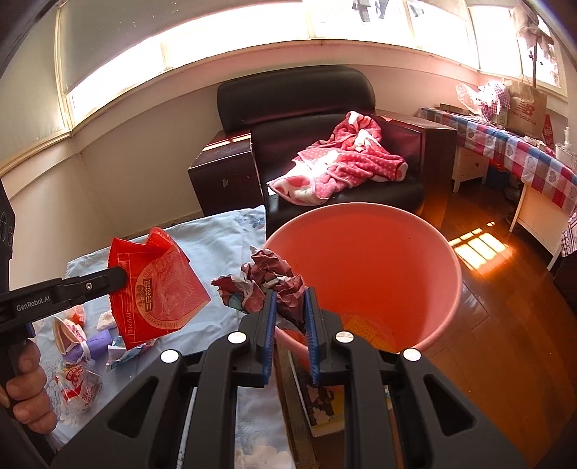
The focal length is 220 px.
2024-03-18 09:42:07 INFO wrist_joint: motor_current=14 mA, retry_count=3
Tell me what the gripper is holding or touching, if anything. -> A crumpled, dark reddish wrapper
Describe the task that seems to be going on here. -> Empty wrappers seem to be getting picked up from the table and put into a container.
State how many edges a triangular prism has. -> A triangular prism has nine edges.
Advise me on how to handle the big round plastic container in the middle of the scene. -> Grip it firmly by the rim and keep it steady so that nothing inside spills out.
Give me the depth of the point at <408, 169>. In cm, please. Digits only. -> 70.7
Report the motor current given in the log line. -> The motor current is 14 mA.
Please identify which of the crumpled maroon wrapper seen at <273, 277> and the pink bucket seen at <414, 260> is nearest the camera. -> crumpled maroon wrapper
In terms of depth, which comes first from the camera: the point at <276, 399> or the point at <218, 146>? -> point at <276, 399>
Check if the point at <359, 367> is closer to camera than the point at <141, 200>. -> yes
